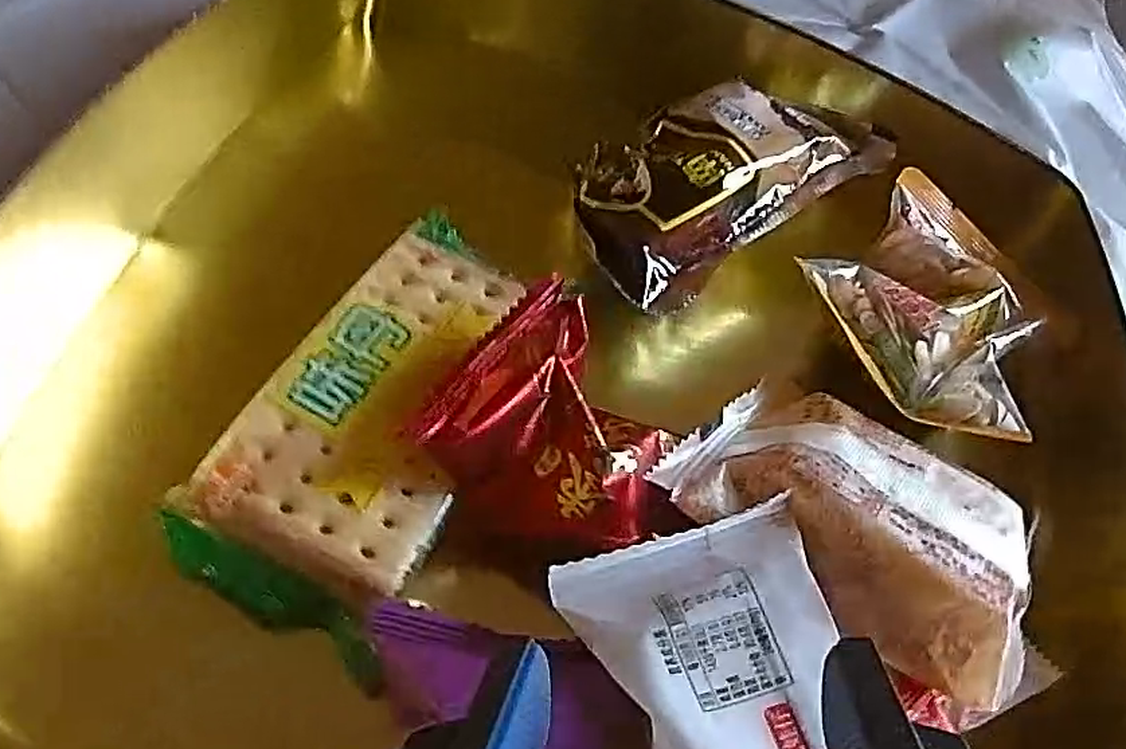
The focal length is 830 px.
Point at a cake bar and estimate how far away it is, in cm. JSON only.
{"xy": [892, 534], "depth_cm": 15.6}
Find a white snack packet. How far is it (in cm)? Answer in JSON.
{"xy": [731, 709], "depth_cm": 13.3}
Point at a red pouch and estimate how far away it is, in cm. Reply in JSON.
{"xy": [543, 440], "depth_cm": 16.3}
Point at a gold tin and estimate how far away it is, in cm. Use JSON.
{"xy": [73, 306], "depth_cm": 15.9}
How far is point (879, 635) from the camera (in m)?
0.156
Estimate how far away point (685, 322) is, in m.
0.230
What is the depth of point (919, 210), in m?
0.238
